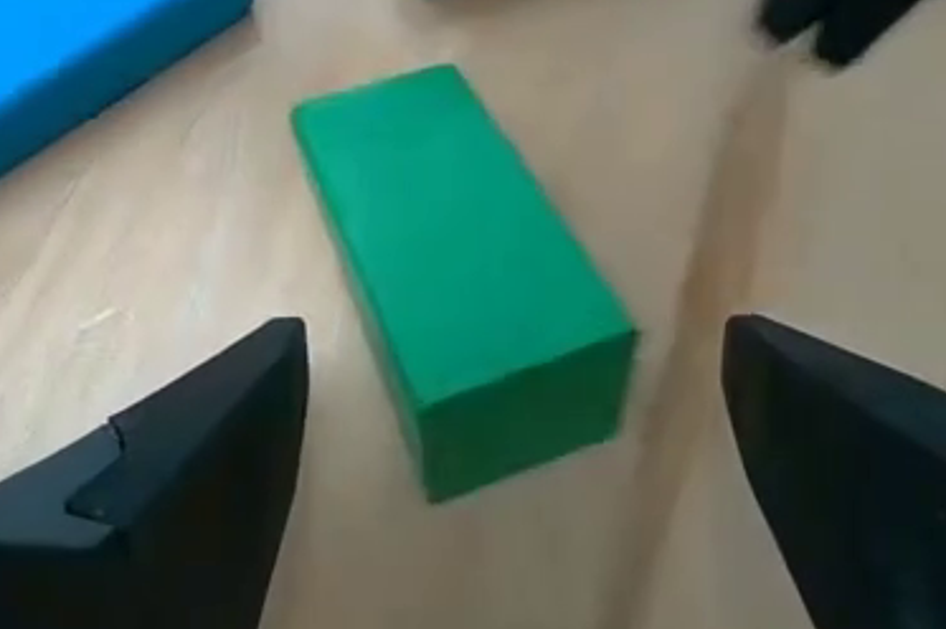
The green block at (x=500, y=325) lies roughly 10 mm from the fingertips.
